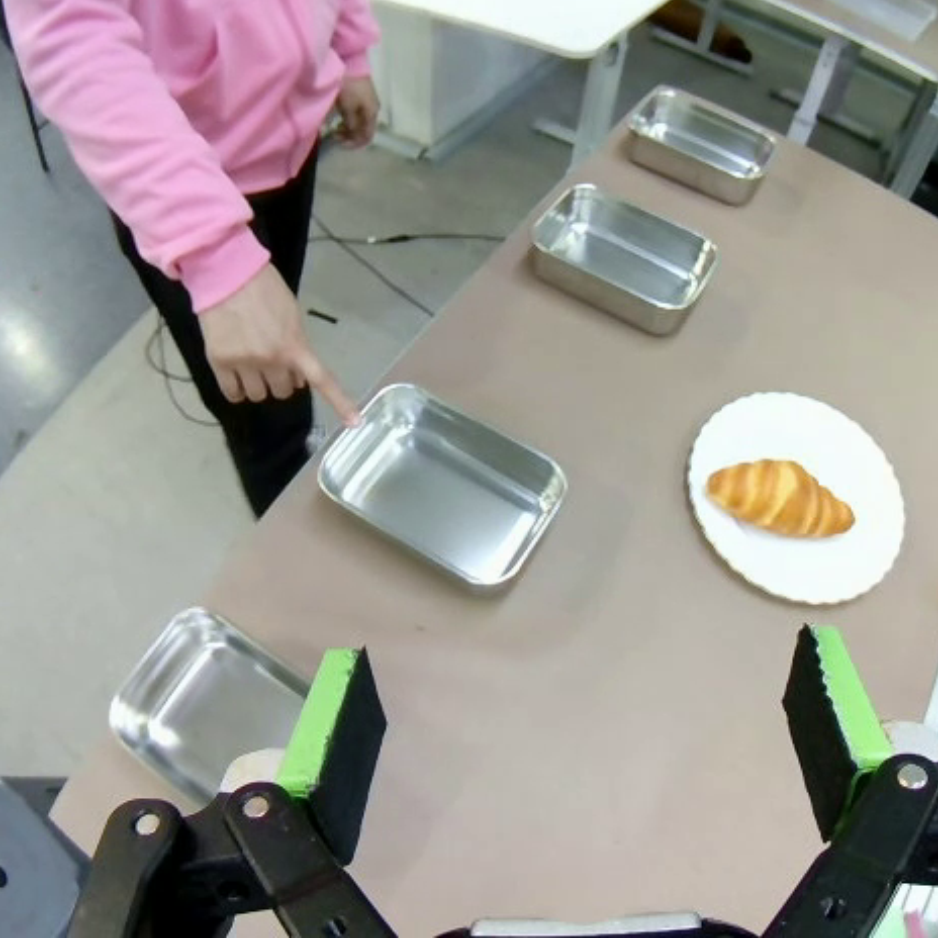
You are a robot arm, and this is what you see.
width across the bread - 6.8 cm
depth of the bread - 62.2 cm
